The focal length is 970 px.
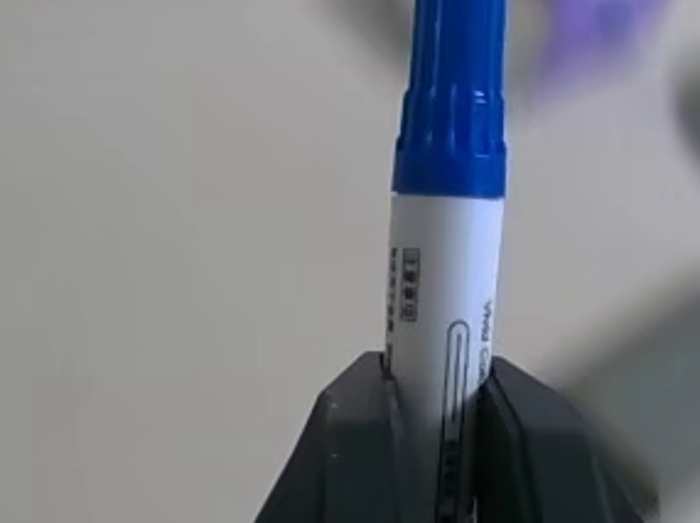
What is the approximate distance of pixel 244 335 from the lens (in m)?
0.32

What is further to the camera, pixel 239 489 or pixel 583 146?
pixel 583 146

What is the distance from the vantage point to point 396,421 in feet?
0.35

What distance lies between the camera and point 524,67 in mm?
448

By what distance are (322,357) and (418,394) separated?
0.21 meters

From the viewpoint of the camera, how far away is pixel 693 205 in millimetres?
433

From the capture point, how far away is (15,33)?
403mm

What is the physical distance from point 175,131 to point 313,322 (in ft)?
0.35

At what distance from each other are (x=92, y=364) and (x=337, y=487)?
8.71 inches

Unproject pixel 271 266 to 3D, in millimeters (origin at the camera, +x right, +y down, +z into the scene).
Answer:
(-28, 2, 349)

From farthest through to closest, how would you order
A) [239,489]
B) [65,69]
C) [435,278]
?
[65,69], [239,489], [435,278]

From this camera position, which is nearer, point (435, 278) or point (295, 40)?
point (435, 278)

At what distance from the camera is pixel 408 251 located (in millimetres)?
113

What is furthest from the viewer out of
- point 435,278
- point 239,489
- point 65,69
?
point 65,69

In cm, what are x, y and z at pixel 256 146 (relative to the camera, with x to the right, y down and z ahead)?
(-3.8, -4.5, 39.4)

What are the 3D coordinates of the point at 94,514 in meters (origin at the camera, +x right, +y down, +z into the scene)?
(-0.071, 0.071, 0.264)

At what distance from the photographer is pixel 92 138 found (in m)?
0.37

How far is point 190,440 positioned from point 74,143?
0.449ft

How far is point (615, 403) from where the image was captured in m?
0.31

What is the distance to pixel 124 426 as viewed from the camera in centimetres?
28.7

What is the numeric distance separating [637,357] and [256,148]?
0.551 feet

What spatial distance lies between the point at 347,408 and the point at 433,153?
3.1 centimetres
